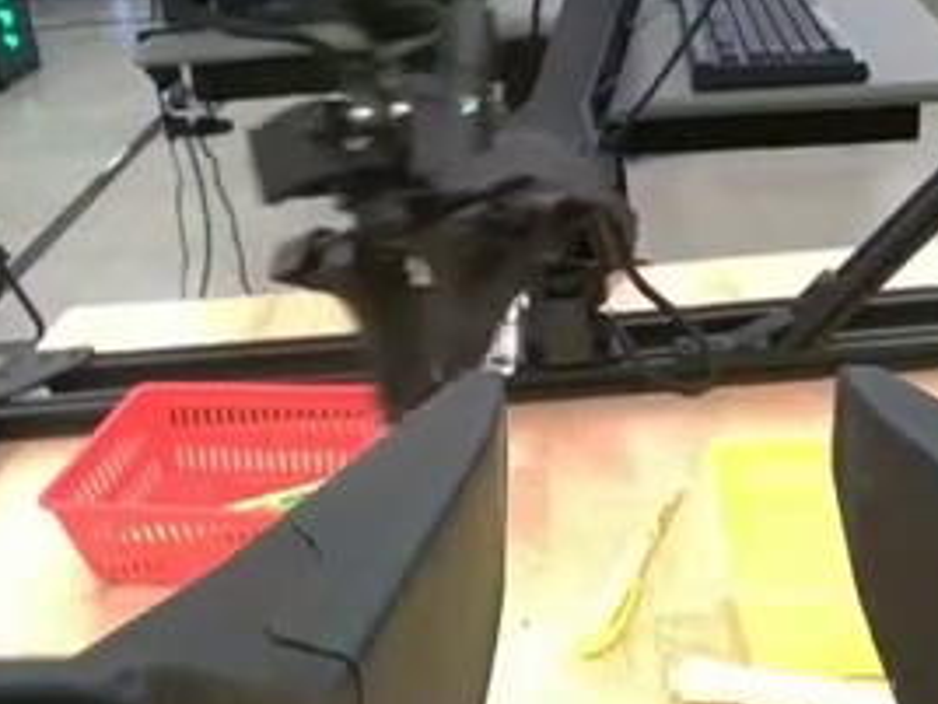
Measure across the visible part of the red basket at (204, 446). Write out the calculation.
True size ≈ 13.4 cm
Opposite edges: (83, 553), (290, 387)
Size in the image = sqrt((290 - 83)^2 + (553 - 387)^2) = 265 px
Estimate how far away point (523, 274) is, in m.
0.498
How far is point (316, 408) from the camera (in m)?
0.629
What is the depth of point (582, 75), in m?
0.650
